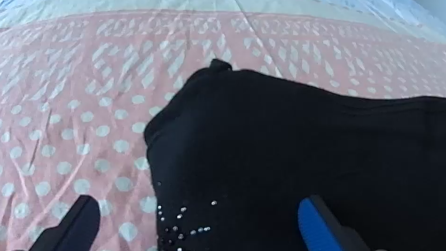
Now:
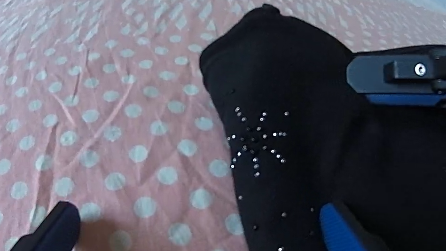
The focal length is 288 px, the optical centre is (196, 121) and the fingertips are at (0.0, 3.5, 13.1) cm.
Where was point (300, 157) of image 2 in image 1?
out of view
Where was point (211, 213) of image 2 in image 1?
out of view
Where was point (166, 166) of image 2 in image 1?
[105, 249]
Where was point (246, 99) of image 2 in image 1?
[171, 190]
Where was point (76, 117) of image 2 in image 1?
[30, 188]
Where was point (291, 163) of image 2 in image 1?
out of view
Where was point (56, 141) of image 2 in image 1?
[11, 213]
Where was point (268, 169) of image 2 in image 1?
out of view
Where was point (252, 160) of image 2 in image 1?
out of view
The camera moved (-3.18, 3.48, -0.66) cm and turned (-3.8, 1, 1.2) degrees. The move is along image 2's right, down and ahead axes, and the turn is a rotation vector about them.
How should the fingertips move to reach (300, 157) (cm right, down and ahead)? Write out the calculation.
In image 1: out of view, so can't triangulate
Estimated depth ≈ 11.4 cm
Right of the camera ≈ 4.3 cm
Down from the camera ≈ 1.5 cm
Offset = (right, down, depth) − fingertips = (4.3, 1.5, 11.4) − (0.0, 3.5, 13.1) = (4.3, -2.0, -1.7) cm
Between the fingers? no
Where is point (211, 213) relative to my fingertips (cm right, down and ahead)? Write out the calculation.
In image 1: out of view, so can't triangulate
Estimated depth ≈ 12.3 cm
Right of the camera ≈ 0.7 cm
Down from the camera ≈ 4.1 cm
Offset = (right, down, depth) − fingertips = (0.7, 4.1, 12.3) − (0.0, 3.5, 13.1) = (0.7, 0.6, -0.8) cm
Between the fingers? yes
